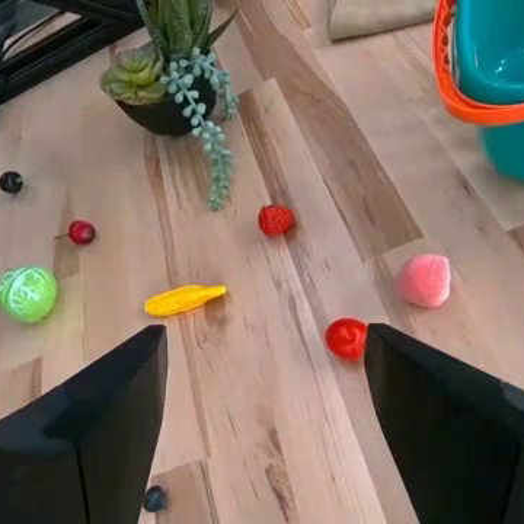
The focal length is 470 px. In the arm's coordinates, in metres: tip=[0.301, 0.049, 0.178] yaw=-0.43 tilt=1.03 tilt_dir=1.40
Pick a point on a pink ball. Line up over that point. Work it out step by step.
Pink ball: at (424, 281)
Going straight down, the gripper lands at: (385, 485)
Error right in the picture ≈ 0.044 m
Error up in the picture ≈ 0.101 m
Picture right, in the arm's axes = (cos(yaw), sin(yaw)) = (cos(-0.43), sin(-0.43)) = (0.909, -0.417)
Picture up, in the arm's axes = (-sin(yaw), cos(yaw)) = (0.417, 0.909)
Move = error right × picture right + error up × picture up = 0.044 × (0.909, -0.417) + 0.101 × (0.417, 0.909) = (0.082, 0.073) m
New position = tip + move = (0.301, 0.049) + (0.082, 0.073) = (0.383, 0.122) m
Distance to move = √(0.082² + 0.073²) = 0.110 m
Lined up already (within 0.02 m)? 0.110 ≥ 0.02, so no
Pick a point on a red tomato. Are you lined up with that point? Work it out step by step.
Red tomato: at (345, 334)
Going straight down, the gripper lands at: (385, 485)
Error right in the picture ≈ -0.005 m
Error up in the picture ≈ 0.080 m
Picture right, in the arm's axes = (cos(yaw), sin(yaw)) = (cos(-0.43), sin(-0.43)) = (0.909, -0.417)
Picture up, in the arm's axes = (-sin(yaw), cos(yaw)) = (0.417, 0.909)
Move = error right × picture right + error up × picture up = -0.005 × (0.909, -0.417) + 0.080 × (0.417, 0.909) = (0.029, 0.075) m
New position = tip + move = (0.301, 0.049) + (0.029, 0.075) = (0.330, 0.124) m
Distance to move = √(0.029² + 0.075²) = 0.080 m
Lined up (within 0.02 m)? 0.080 ≥ 0.02, so no
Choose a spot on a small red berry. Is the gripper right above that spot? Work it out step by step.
Small red berry: at (278, 217)
Going straight down, the gripper lands at: (385, 485)
Error right in the picture ≈ -0.040 m
Error up in the picture ≈ 0.180 m
Picture right, in the arm's axes = (cos(yaw), sin(yaw)) = (cos(-0.43), sin(-0.43)) = (0.909, -0.417)
Picture up, in the arm's axes = (-sin(yaw), cos(yaw)) = (0.417, 0.909)
Move = error right × picture right + error up × picture up = -0.040 × (0.909, -0.417) + 0.180 × (0.417, 0.909) = (0.039, 0.180) m
New position = tip + move = (0.301, 0.049) + (0.039, 0.180) = (0.340, 0.229) m
Distance to move = √(0.039² + 0.180²) = 0.184 m
Lined up (within 0.02 m)? 0.184 ≥ 0.02, so no
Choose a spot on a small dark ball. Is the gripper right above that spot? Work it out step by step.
Small dark ball: at (157, 494)
Going straight down, the gripper lands at: (385, 485)
Error right in the picture ≈ -0.133 m
Error up in the picture ≈ 0.003 m
Picture right, in the arm's axes = (cos(yaw), sin(yaw)) = (cos(-0.43), sin(-0.43)) = (0.909, -0.417)
Picture up, in the arm's axes = (-sin(yaw), cos(yaw)) = (0.417, 0.909)
Move = error right × picture right + error up × picture up = -0.133 × (0.909, -0.417) + 0.003 × (0.417, 0.909) = (-0.120, 0.058) m
New position = tip + move = (0.301, 0.049) + (-0.120, 0.058) = (0.181, 0.107) m
Distance to move = √((-0.120)² + 0.058²) = 0.133 m
Lined up (within 0.02 m)? 0.133 ≥ 0.02, so no
